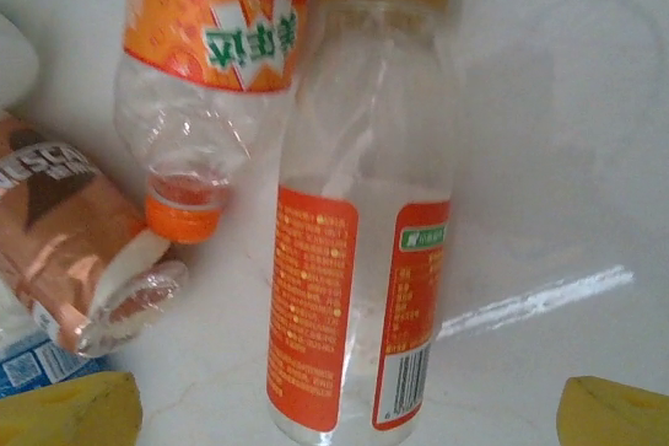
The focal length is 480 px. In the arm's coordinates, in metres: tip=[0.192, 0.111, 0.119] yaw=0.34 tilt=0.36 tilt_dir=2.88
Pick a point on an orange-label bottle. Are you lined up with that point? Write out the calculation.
Orange-label bottle: pixel (217, 10)
Going straight down, the gripper lands at: (402, 293)
Gap right in the image ≈ -0.056 m
Gap up in the image ≈ 0.080 m
Image right, in the arm's axes = (cos(yaw), sin(yaw)) = (cos(0.34), sin(0.34)) = (0.943, 0.333)
Image up, in the arm's axes = (-sin(yaw), cos(yaw)) = (-0.333, 0.943)
Move = gap right × image right + gap up × image up = -0.056 × (0.943, 0.333) + 0.080 × (-0.333, 0.943) = (-0.079, 0.057) m
Goal = tip + move = (0.192, 0.111) + (-0.079, 0.057) = (0.113, 0.168) m
Distance to move = √((-0.079)² + 0.057²) = 0.097 m
Lined up (within 0.02 m)? 0.097 ≥ 0.02, so no
